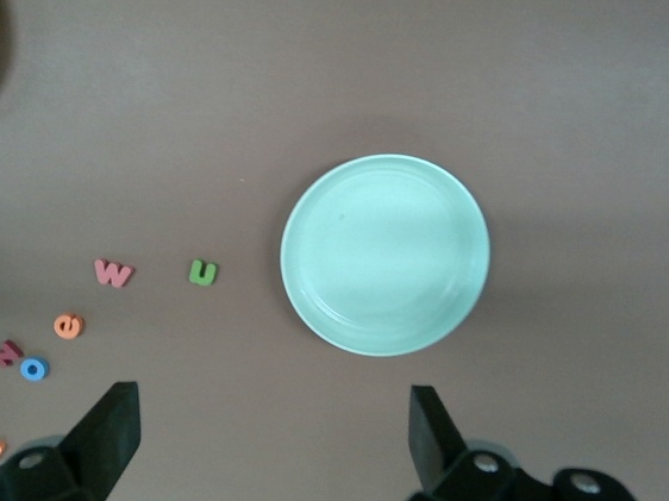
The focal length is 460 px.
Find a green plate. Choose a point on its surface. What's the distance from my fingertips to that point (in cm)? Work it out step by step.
Where the fingertips would meet: at (278, 395), depth: about 16.4 cm
Green plate: at (386, 252), depth: about 46.0 cm
Ahead = object depth - fingertip depth = 46.0 - 16.4 = 29.6 cm
Right of the fingertips: about 8.8 cm
Down from the fingertips: about -3.5 cm
Distance = sqrt(ahead^2 + right^2 + down^2) = sqrt(29.6^2 + 8.8^2 + (-3.5)^2) = 31.1 cm
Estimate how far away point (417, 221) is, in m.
0.45
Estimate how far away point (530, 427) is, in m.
0.50
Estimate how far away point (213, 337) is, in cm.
48.2
